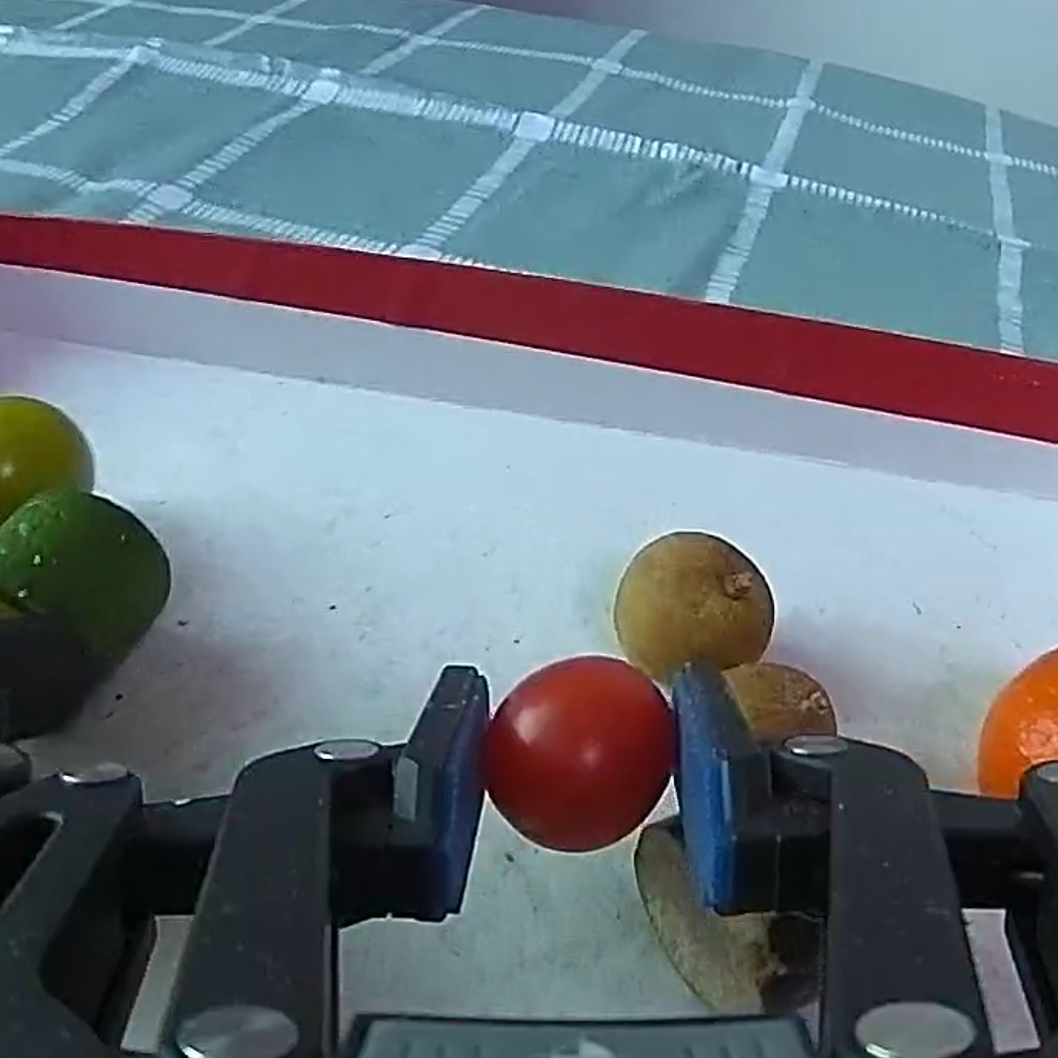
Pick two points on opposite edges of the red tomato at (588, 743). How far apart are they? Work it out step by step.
True size ≈ 2.3 cm
Endpoints: (509, 823), (651, 682)
Size in the image = √((651 − 509)² + (823 − 682)²) = 200 px
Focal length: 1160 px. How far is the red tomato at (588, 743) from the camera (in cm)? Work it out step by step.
Distance from the camera = focal length × true size ÷ size in the image = 1160 × 2.3 ÷ 200 = 13.3 cm
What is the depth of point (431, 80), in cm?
47.3
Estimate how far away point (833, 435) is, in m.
0.263
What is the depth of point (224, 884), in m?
0.072
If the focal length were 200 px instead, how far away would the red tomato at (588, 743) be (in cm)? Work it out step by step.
Distance from the camera = focal length × true size ÷ size in the image = 200 × 2.3 ÷ 200 = 2.3 cm
